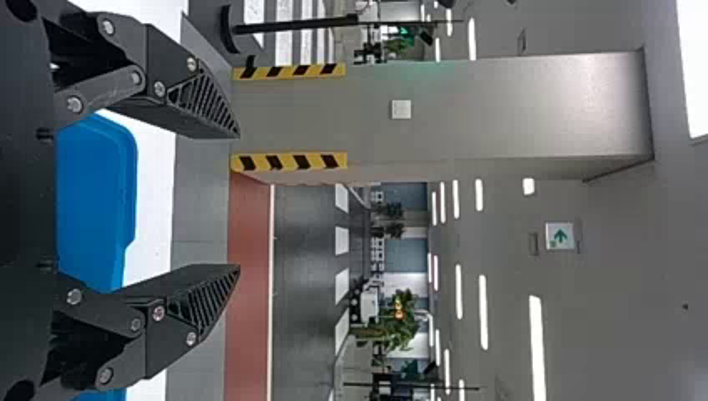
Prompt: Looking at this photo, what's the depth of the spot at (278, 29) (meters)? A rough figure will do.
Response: 2.5 m

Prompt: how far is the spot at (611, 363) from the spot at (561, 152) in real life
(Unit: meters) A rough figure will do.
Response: 1.7 m

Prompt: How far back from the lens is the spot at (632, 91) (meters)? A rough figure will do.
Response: 2.2 m

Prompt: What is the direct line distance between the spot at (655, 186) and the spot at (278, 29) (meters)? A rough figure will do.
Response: 2.6 m

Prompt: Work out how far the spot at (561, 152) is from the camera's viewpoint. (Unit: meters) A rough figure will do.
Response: 2.2 m

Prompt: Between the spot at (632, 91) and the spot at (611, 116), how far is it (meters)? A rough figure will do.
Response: 0.2 m

